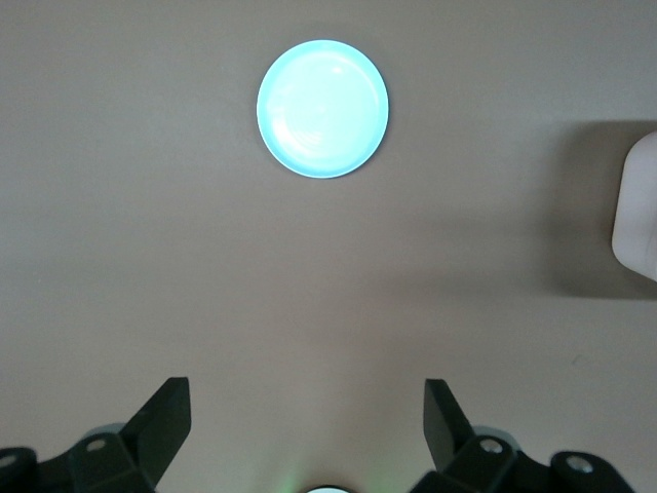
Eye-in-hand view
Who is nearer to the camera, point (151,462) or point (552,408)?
point (151,462)

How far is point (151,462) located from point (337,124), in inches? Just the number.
20.3

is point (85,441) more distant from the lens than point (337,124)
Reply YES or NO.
NO

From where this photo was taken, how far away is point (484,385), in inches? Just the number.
25.3

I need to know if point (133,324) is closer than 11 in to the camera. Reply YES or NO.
NO

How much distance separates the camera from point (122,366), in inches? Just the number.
26.7

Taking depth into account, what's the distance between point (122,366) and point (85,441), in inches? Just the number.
26.0

